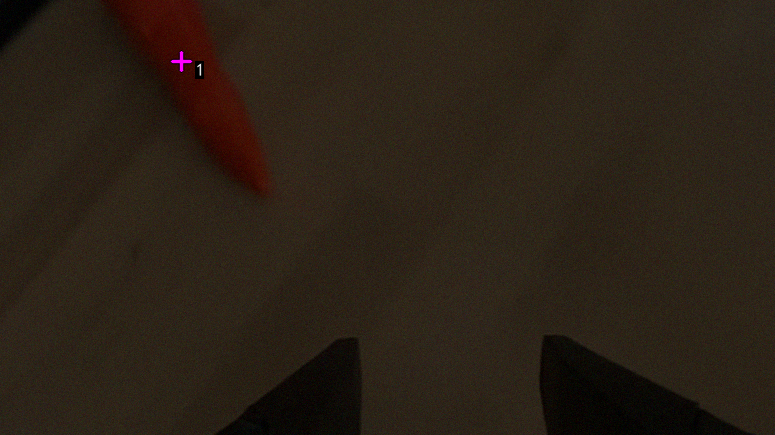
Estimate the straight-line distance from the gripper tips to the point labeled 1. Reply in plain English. Straight-line range from the fingertips to the point labeled 1: 224 mm.
